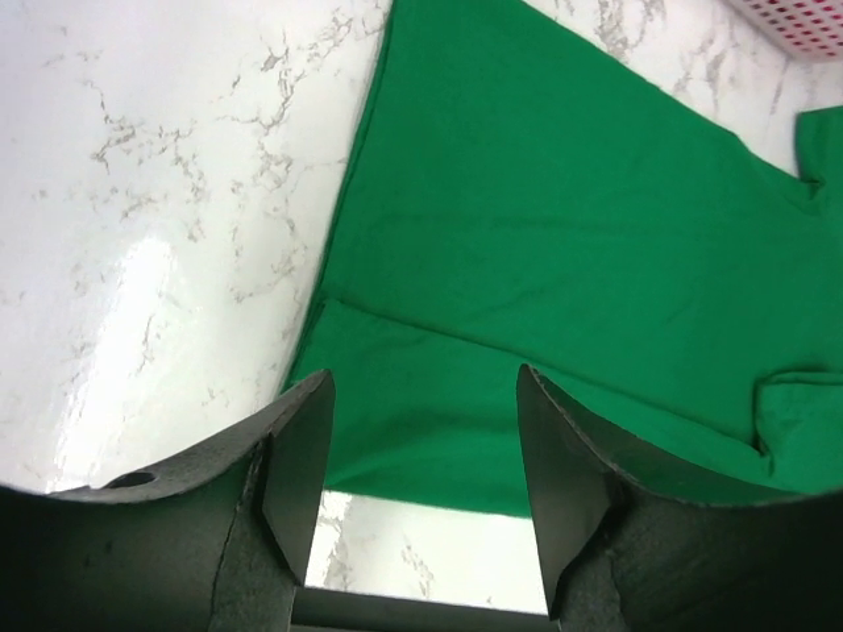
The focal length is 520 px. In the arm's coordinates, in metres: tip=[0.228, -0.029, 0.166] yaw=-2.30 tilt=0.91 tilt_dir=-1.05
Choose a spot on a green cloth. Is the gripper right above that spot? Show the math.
Green cloth: pixel (543, 213)
Where the gripper would land: (326, 343)
Gap right in the picture ≈ 0.146 m
Gap up in the picture ≈ 0.081 m
Picture right, in the arm's axes = (cos(yaw), sin(yaw)) = (cos(-2.30), sin(-2.30)) = (-0.666, -0.746)
Picture up, in the arm's axes = (-sin(yaw), cos(yaw)) = (0.746, -0.666)
Move = gap right · picture right + gap up · picture up = 0.146 · (-0.666, -0.746) + 0.081 · (0.746, -0.666) = (-0.037, -0.163) m
Target = tip + move = (0.228, -0.029) + (-0.037, -0.163) = (0.191, -0.192) m
Distance to move = √((-0.037)² + (-0.163)²) = 0.167 m
Lined up (within 0.02 m)? 0.167 ≥ 0.02, so no
